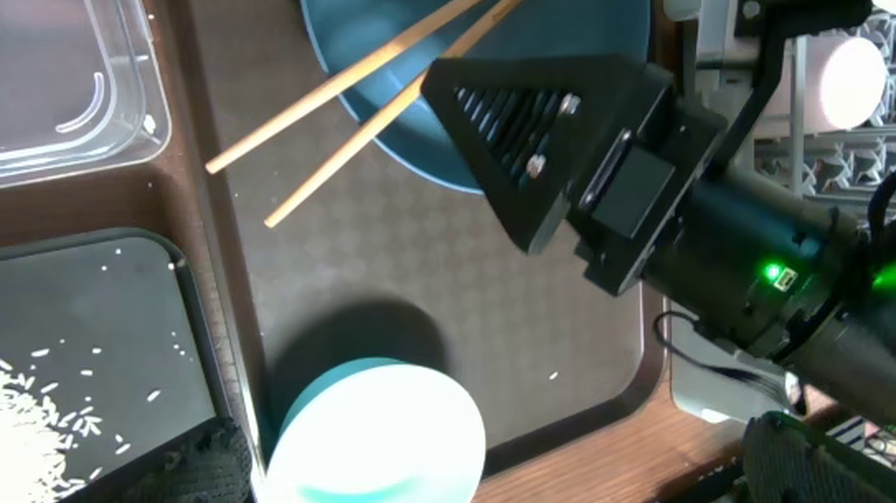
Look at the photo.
### lateral offset of the wooden chopstick near (391, 111) from the gripper fingers? (Unit: centimetres) Tell me briefly.
Something like 4.7 cm to the left.

### How far does the hand need to go straight ahead to be even with the wooden chopstick near (391, 111)? (Unit: centimetres) Tell me briefly.
Around 18.5 cm to go.

